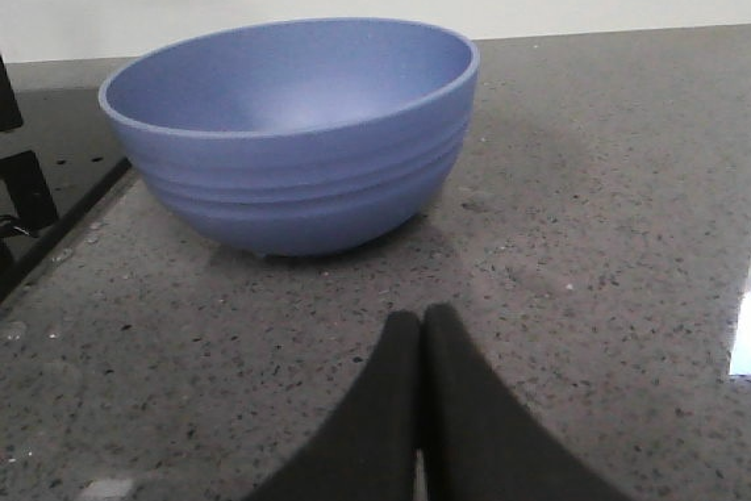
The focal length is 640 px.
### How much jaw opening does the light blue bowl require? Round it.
around 0.12 m

